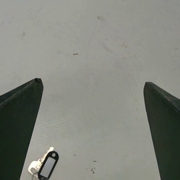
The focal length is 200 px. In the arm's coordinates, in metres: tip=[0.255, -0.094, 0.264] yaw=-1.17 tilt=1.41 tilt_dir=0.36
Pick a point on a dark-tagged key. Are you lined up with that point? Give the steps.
Dark-tagged key: pixel (46, 165)
Going straight down, the gripper lands at: (64, 136)
Error right in the image ≈ -0.026 m
Error up in the image ≈ -0.049 m
Image right, in the arm's axes = (cos(yaw), sin(yaw)) = (cos(-1.17), sin(-1.17)) = (0.390, -0.921)
Image up, in the arm's axes = (-sin(yaw), cos(yaw)) = (0.921, 0.390)
Move = error right × image right + error up × image up = -0.026 × (0.390, -0.921) + (-0.049) × (0.921, 0.390) = (-0.055, 0.005) m
Goal = tip + move = (0.255, -0.094) + (-0.055, 0.005) = (0.200, -0.089) m
Distance to move = √((-0.055)² + 0.005²) = 0.055 m
Lined up (within 0.02 m)? 0.055 ≥ 0.02, so no
